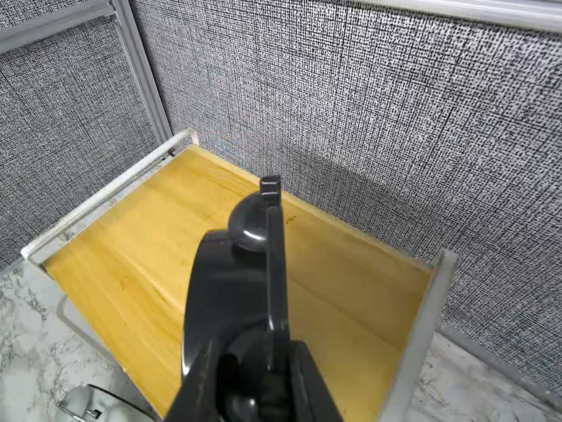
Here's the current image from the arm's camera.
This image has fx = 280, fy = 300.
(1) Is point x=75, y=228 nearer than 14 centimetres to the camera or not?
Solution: No.
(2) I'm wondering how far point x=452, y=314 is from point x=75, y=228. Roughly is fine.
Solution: 62 centimetres.
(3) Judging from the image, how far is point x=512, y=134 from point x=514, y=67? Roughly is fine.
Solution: 7 centimetres.
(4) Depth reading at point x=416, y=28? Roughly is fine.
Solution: 33 centimetres.
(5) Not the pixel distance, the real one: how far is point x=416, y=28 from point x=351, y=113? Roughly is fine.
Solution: 14 centimetres.
